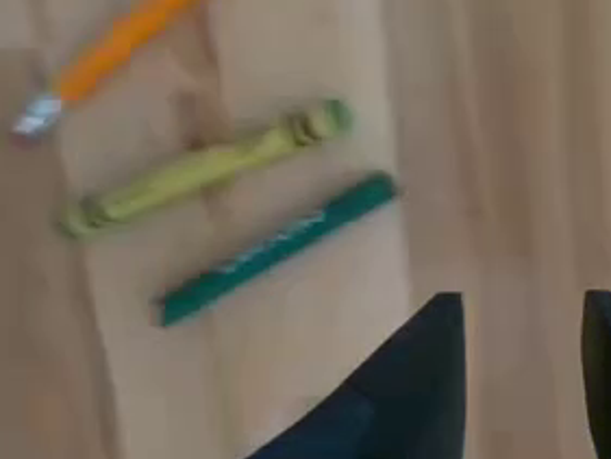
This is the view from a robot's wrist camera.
### How far back from the lens is point (253, 33)? Tell me briefly.
Approximately 19cm.

### Estimate, in the real 3D scene, the distance from point (72, 416) to point (253, 33). Tell me briefly.
12cm

### Can you tell me which is farther away, point (164, 251) or point (464, 29)? Tell me briefly.
point (164, 251)

### If I'm looking through this camera, how far away is point (372, 135)? Tell me briefly.
Close to 18cm.

